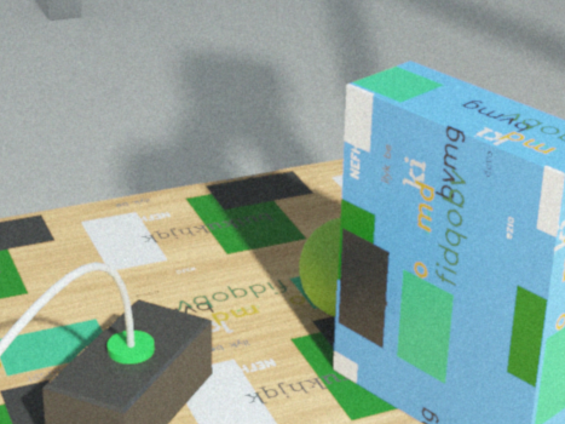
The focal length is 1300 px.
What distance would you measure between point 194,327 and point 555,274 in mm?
244

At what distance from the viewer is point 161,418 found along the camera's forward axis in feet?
2.648

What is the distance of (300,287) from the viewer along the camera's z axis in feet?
3.167

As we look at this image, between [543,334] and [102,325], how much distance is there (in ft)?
1.094

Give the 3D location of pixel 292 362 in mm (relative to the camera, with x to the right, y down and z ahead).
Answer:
(7, 102, 882)

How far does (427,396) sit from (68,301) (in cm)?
28.2

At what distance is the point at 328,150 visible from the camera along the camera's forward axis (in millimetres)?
2826

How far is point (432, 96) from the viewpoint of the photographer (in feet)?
2.498

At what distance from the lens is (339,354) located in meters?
0.865

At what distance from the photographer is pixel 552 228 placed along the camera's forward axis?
2.277 feet

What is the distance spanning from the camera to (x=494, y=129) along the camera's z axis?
2.373 feet

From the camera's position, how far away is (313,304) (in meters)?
0.945

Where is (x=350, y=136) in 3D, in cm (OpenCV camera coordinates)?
(4.1, -4.6, 78.8)

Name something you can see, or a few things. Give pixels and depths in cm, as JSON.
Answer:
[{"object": "box", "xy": [472, 262], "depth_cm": 74.6}]
